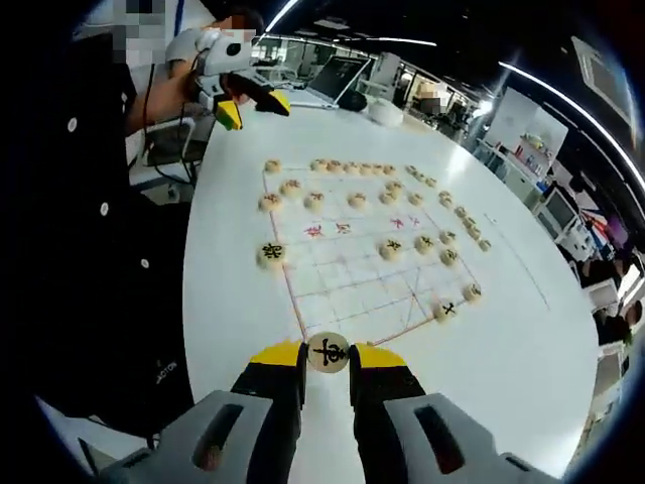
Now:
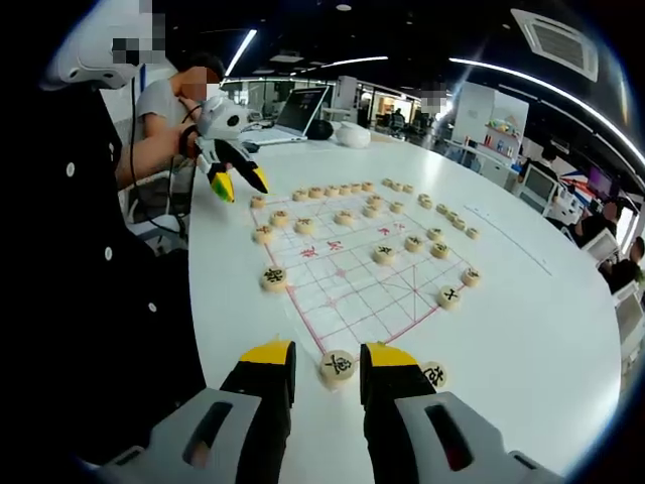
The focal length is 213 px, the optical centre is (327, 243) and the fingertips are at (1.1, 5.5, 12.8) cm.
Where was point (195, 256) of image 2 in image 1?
[197, 215]
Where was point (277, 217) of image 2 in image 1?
[289, 186]
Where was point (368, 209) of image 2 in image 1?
[386, 195]
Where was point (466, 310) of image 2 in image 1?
[460, 326]
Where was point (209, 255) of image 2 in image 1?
[211, 217]
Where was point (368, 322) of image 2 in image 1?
[359, 319]
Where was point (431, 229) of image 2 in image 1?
[446, 232]
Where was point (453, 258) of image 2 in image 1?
[460, 269]
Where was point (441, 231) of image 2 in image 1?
[455, 236]
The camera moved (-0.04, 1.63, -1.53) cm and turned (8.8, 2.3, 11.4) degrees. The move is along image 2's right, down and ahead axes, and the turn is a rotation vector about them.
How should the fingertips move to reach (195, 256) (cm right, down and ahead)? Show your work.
Same point in image 1: (197, 215)
Lens distortion: too large to triangulate
Depth: about 22.8 cm
Right of the camera: about -16.5 cm
Down from the camera: about 1.6 cm
From the fingertips = (right, down, depth) - fingertips = (-16.5, 1.6, 22.8) - (1.1, 5.5, 12.8) = (-17.6, -3.9, 10.0) cm
Would the fingertips close on that exact spot? no
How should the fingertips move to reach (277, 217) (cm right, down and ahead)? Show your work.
Same point in image 1: (289, 186)
Lens distortion: too large to triangulate
Depth: about 29.0 cm
Right of the camera: about -7.0 cm
Down from the camera: about -3.7 cm
From the fingertips = (right, down, depth) - fingertips = (-7.0, -3.7, 29.0) - (1.1, 5.5, 12.8) = (-8.1, -9.2, 16.2) cm
Would the fingertips close on that exact spot? no
